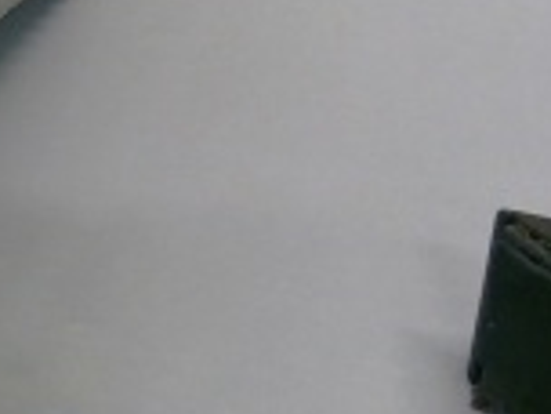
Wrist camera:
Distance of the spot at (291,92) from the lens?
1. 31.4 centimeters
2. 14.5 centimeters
2. 14.5 centimeters
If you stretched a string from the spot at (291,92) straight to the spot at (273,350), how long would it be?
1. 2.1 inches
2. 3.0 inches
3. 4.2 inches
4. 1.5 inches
1. 2.1 inches
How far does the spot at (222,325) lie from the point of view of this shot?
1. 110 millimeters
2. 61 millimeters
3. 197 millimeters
1. 110 millimeters
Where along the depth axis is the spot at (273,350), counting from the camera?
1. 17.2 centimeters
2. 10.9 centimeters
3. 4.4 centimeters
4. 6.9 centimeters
2. 10.9 centimeters
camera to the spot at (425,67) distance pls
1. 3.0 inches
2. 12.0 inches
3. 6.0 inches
3. 6.0 inches
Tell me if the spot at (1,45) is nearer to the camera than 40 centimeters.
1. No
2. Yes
2. Yes
